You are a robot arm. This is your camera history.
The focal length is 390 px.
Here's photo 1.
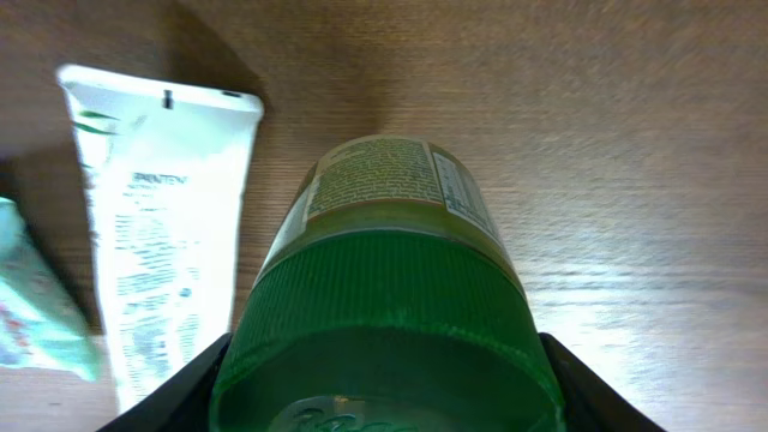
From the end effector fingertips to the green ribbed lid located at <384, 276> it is 3.7 centimetres.
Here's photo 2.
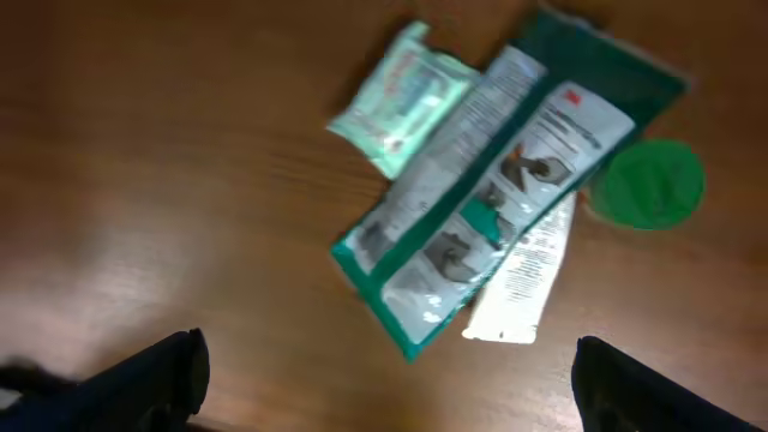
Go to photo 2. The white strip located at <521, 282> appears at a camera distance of 35.0 centimetres.
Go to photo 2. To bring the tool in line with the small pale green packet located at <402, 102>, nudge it right.
